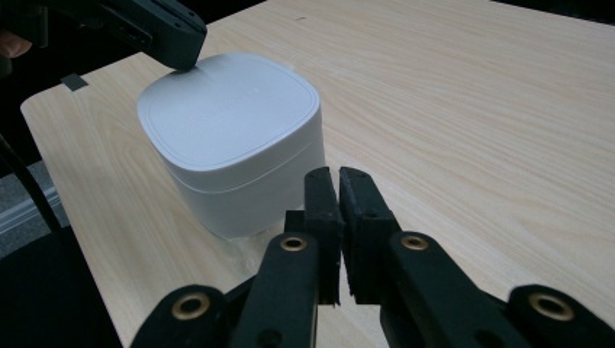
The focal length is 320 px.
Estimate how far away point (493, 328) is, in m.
0.05
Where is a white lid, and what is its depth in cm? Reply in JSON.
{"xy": [221, 110], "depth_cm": 14.0}
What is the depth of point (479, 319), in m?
0.05
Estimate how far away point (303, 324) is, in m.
0.05
